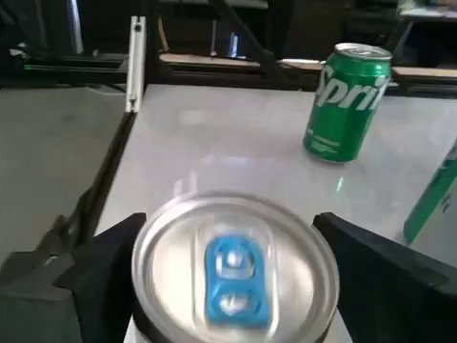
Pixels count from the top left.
Laying a cloth over one half of the frame, right or left, which half leaves the green Sprite can at (347, 101) covered?
right
If the blue-tabbed can at (234, 272) should be pushed toward the green Sprite can at (347, 101), do the fingers go on its right or left side in the camera image?
left
Scanning the photo from top to bottom, which of the green Sprite can at (347, 101) or the blue-tabbed can at (234, 272) would you reach last?
the blue-tabbed can
Sliding a ruler held flat across the picture from its top edge downward, which of the green Sprite can at (347, 101) or the blue-tabbed can at (234, 272) does the ruler reach first?
the green Sprite can
